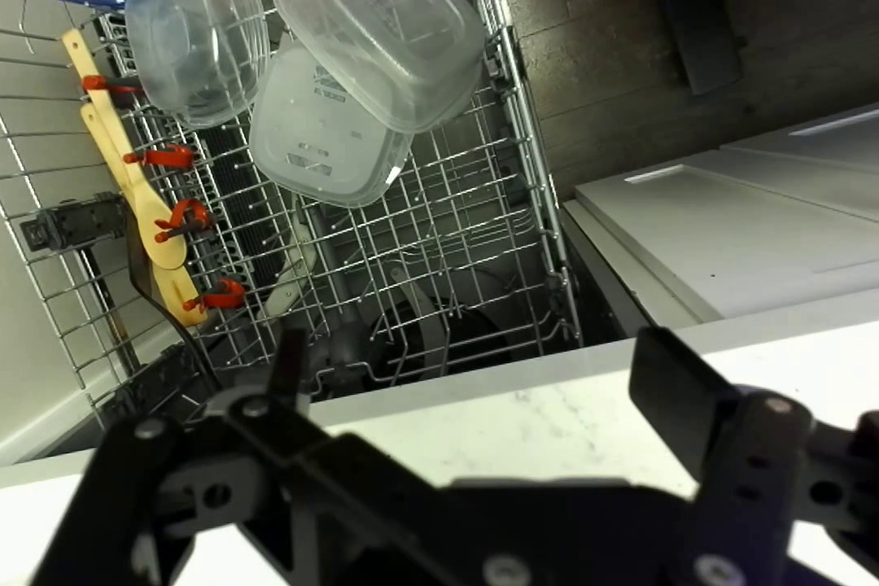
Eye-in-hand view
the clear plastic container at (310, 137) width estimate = 0.157 m
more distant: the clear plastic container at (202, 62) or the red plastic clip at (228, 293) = the red plastic clip
